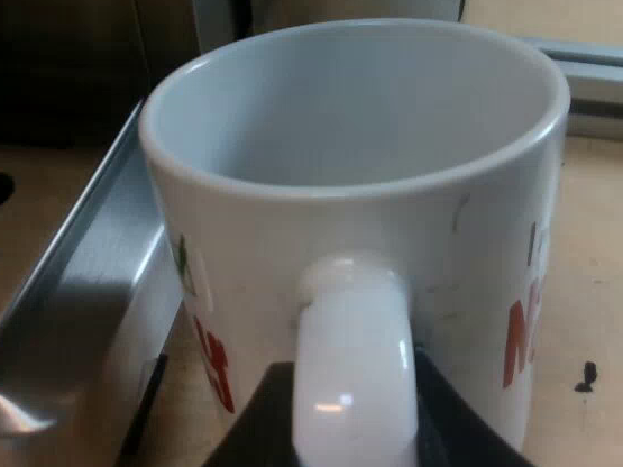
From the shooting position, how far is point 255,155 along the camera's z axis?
6.47 inches

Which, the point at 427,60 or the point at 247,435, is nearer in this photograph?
the point at 247,435

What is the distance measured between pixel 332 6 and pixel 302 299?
170 mm

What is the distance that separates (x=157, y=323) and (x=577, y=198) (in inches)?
7.20

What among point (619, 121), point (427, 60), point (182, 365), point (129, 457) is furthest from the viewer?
point (619, 121)

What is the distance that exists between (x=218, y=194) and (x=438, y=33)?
0.072 m

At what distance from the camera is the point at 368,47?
15.9 cm

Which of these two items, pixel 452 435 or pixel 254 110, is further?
pixel 254 110

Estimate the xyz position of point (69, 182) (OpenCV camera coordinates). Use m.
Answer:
(-0.071, -0.015, 0.205)

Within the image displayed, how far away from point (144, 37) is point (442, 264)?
6.07 inches

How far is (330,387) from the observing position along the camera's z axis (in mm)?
85

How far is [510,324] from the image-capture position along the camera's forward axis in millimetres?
131

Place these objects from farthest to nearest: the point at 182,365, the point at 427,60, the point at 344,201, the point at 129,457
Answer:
the point at 182,365
the point at 129,457
the point at 427,60
the point at 344,201

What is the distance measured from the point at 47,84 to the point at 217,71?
4.34 inches

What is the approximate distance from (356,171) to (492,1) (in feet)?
0.925

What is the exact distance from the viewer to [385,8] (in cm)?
24.8

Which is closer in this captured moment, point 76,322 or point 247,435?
point 247,435

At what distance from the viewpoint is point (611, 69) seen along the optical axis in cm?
30.0

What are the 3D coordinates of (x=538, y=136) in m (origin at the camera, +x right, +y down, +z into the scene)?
(0.037, -0.016, 0.111)

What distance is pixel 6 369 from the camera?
0.161 m

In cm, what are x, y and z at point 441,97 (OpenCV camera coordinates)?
(3.0, -3.1, 15.6)

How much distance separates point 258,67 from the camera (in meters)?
0.159

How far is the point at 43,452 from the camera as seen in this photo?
159 millimetres
